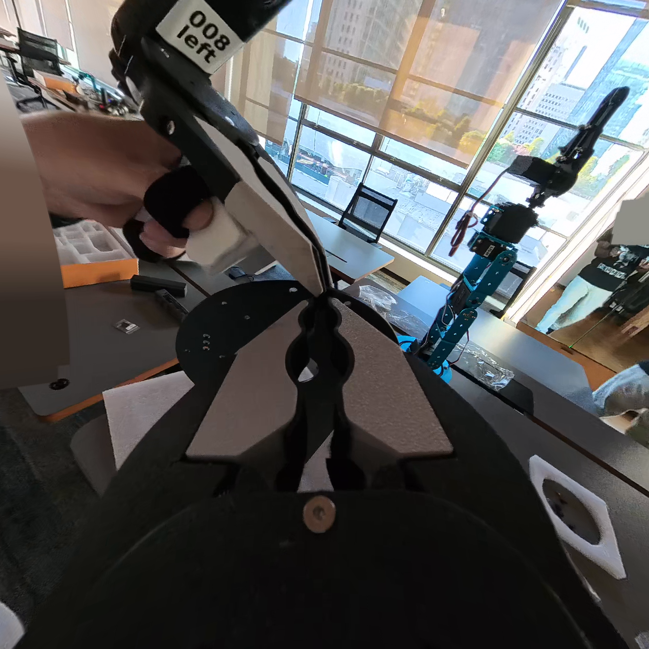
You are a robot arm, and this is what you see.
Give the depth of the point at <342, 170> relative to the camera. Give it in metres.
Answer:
3.78 m
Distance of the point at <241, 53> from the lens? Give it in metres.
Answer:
3.74 m
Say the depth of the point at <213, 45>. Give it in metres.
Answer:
0.16 m
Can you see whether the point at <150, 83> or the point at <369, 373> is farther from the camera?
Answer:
the point at <150, 83>
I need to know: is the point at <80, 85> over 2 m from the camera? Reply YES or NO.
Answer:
YES
